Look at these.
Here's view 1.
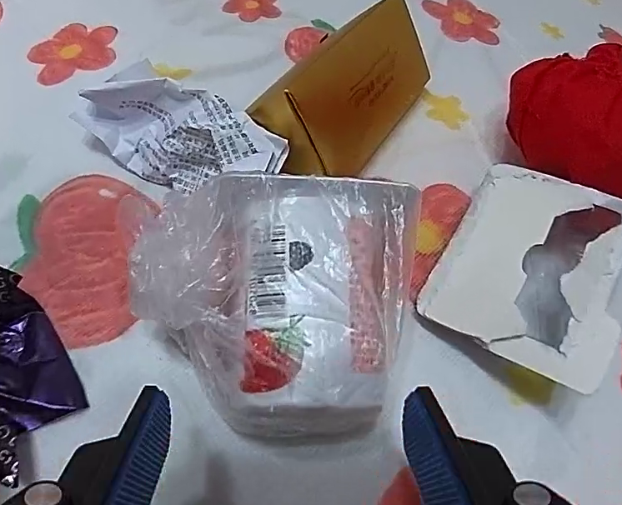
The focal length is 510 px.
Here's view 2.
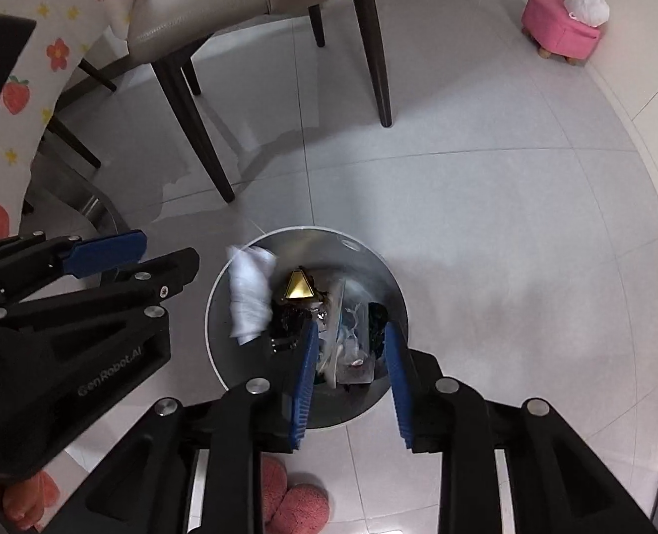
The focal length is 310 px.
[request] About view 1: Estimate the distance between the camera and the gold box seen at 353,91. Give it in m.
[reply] 0.206
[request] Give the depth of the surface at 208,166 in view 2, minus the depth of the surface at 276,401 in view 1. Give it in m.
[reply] 0.403
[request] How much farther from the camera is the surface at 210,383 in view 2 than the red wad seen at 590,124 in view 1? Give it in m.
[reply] 0.403
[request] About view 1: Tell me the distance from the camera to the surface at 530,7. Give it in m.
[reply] 0.330
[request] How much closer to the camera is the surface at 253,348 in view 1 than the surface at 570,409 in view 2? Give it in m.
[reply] 0.344
